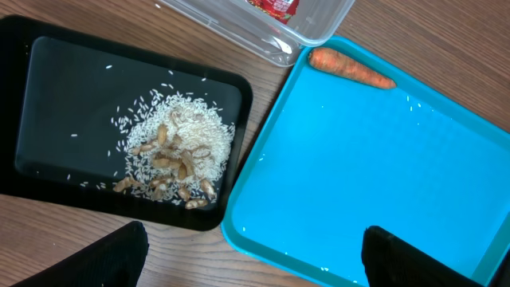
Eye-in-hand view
Looking at the black tray at (57,57), you'd find the gripper off to the right in this shot.
Horizontal side of the carrot where the fingertips appear: left
